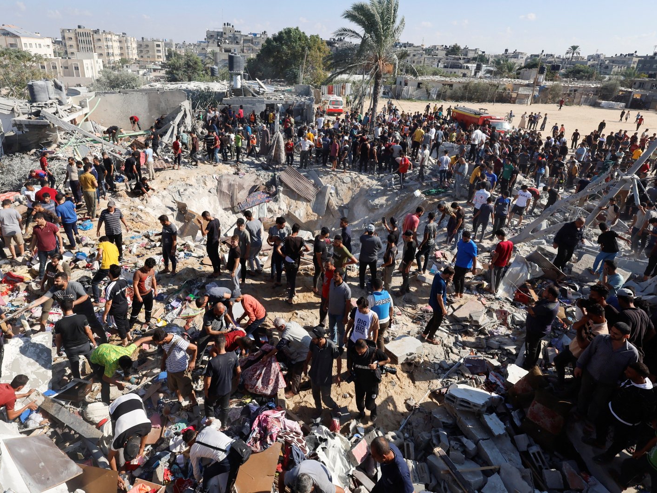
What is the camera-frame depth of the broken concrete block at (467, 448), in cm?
457.0
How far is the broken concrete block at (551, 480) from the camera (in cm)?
420.7
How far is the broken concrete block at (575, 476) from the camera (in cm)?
424.6
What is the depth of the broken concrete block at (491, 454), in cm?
446.1
